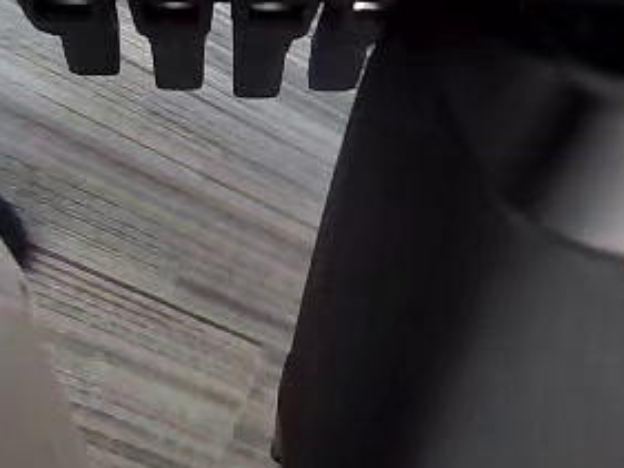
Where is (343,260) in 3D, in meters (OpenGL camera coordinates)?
(0.002, -0.002, -0.055)

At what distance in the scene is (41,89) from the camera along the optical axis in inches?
20.41

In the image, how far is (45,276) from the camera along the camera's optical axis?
524mm

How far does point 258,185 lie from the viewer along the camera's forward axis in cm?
59.3

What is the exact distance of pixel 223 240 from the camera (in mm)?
581

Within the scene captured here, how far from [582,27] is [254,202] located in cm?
55.4

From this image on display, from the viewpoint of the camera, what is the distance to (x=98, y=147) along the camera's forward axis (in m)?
0.538

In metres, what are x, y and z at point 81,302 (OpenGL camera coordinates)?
(-0.191, -0.058, -0.536)

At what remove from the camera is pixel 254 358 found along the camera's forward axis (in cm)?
59.4

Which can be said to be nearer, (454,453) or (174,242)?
(454,453)

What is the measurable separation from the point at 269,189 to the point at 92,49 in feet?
1.471

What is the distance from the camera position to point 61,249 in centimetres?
52.9

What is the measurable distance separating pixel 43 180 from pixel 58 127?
4.7cm

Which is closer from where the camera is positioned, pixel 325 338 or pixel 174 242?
pixel 325 338

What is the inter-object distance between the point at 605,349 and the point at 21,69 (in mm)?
552

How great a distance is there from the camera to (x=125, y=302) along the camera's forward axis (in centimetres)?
55.0

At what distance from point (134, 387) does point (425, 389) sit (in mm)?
540

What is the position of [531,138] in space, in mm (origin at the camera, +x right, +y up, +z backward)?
(13, 6, -42)

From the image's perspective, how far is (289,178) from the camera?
605mm

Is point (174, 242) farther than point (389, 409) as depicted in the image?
Yes
